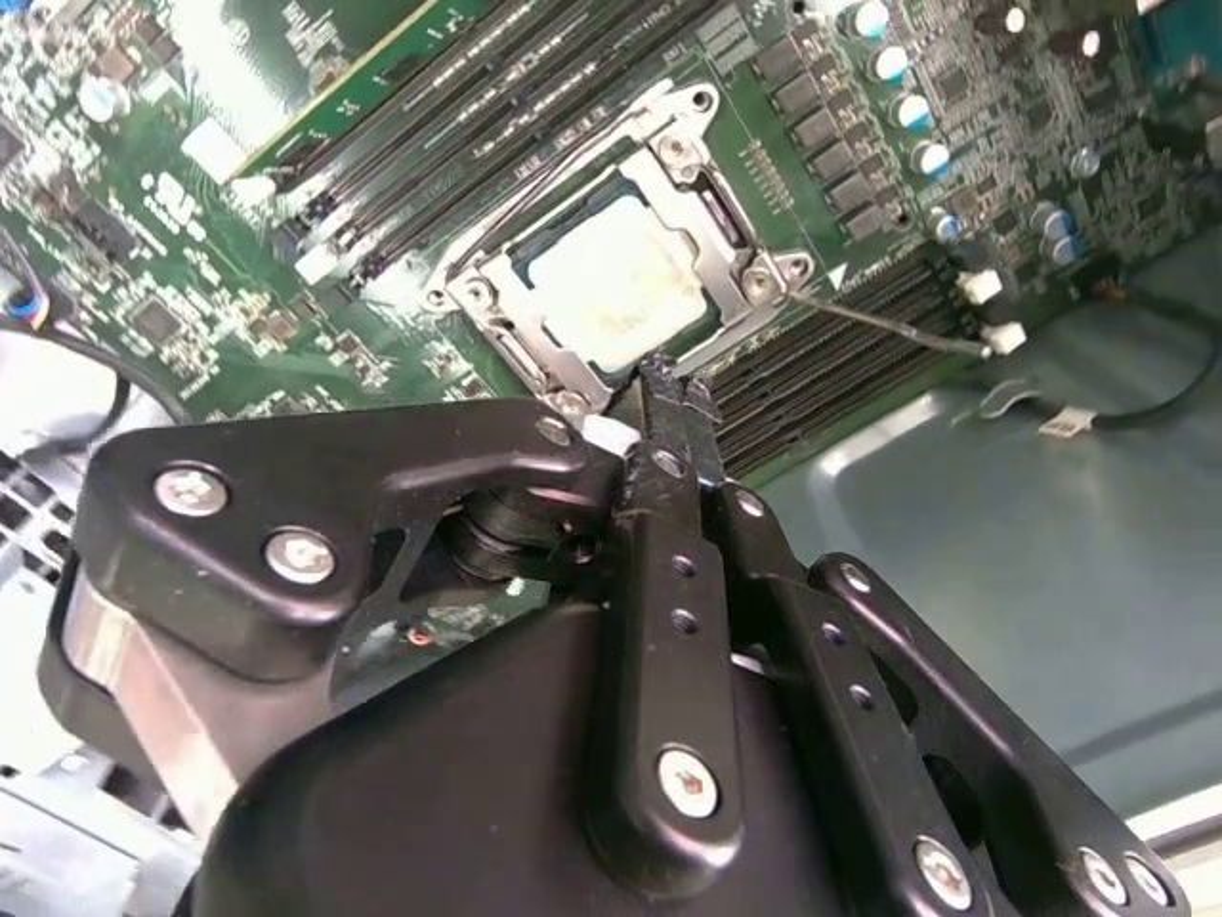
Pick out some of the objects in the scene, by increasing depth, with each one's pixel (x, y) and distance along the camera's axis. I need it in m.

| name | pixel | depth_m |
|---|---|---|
| black cable | [1180, 312] | 0.204 |
| green computer motherboard | [264, 207] | 0.213 |
| black cable | [128, 377] | 0.232 |

